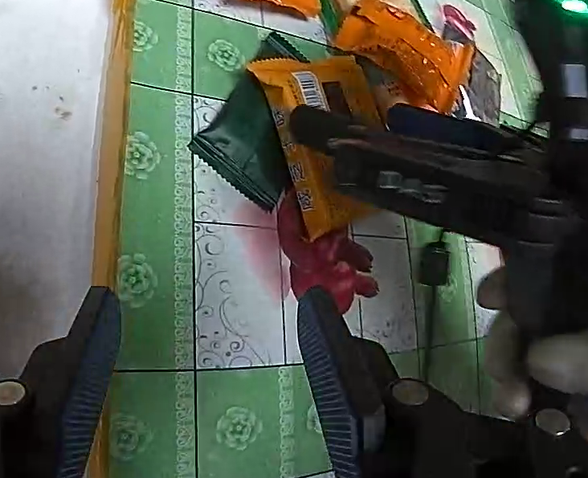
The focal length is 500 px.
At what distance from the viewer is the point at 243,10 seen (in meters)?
0.269

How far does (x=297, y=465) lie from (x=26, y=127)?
7.76 inches

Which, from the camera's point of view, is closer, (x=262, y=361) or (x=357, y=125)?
(x=357, y=125)

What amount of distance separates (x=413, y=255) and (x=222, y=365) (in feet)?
0.463

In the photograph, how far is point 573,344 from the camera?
0.544ft

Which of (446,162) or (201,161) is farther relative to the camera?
(201,161)

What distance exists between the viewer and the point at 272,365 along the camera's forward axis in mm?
226

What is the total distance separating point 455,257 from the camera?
0.320 meters

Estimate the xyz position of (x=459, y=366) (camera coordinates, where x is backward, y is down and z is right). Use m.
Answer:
(-0.300, 0.083, 0.108)

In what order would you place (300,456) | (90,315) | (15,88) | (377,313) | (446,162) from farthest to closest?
(377,313) → (300,456) → (15,88) → (446,162) → (90,315)

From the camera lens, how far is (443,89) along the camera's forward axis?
0.289m

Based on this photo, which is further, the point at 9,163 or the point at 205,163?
the point at 205,163

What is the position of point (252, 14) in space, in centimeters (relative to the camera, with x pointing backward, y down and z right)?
(-27.3, -13.3, -2.2)

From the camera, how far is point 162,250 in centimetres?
20.8

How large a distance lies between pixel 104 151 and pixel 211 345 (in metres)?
0.095

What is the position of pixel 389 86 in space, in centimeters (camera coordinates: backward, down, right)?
(-29.4, -9.2, 6.2)

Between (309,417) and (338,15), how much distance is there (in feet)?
0.786

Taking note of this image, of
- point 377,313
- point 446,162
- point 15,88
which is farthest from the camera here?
point 377,313

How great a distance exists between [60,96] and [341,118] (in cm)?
12.4

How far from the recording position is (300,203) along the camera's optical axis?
246 mm

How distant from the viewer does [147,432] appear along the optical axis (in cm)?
18.6

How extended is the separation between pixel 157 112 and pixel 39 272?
0.095m

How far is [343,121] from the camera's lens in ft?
0.674
